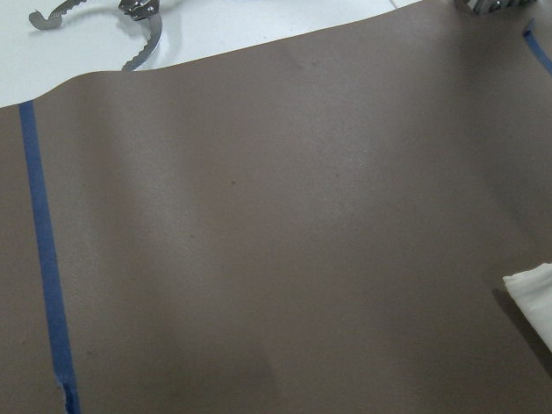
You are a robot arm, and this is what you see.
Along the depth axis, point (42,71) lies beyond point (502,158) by 160 millimeters.
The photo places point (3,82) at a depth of 440 millimeters.
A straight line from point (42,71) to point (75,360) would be 359 millimeters long.
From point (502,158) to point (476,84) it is 69 millimeters.
